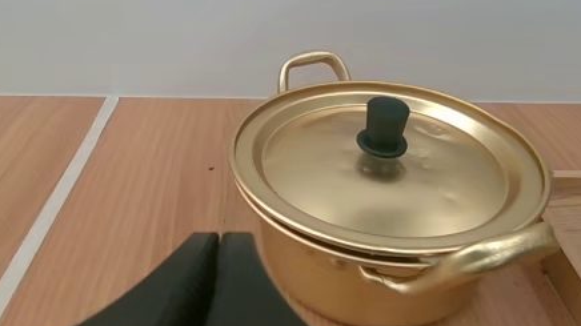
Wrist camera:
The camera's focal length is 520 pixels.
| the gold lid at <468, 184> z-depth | 10 inches. |
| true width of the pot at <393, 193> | 6 inches. |
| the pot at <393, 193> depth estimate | 10 inches. |
